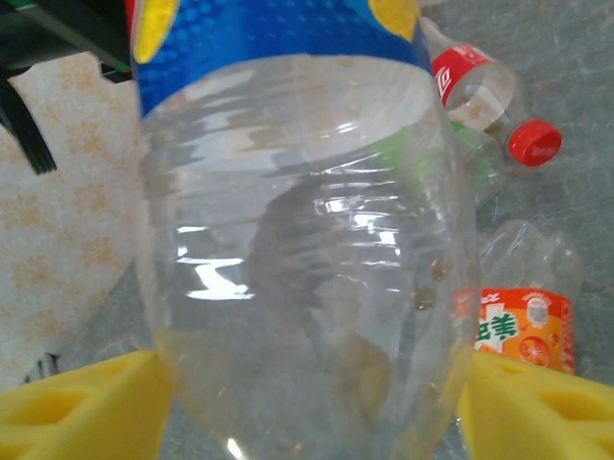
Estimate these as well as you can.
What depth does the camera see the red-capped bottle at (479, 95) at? 28.9 cm
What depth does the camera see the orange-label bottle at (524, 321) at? 18.0 cm
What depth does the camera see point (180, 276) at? 6.8 cm
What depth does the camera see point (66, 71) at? 54.2 cm
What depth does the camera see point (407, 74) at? 7.0 cm
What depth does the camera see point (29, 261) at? 56.6 cm
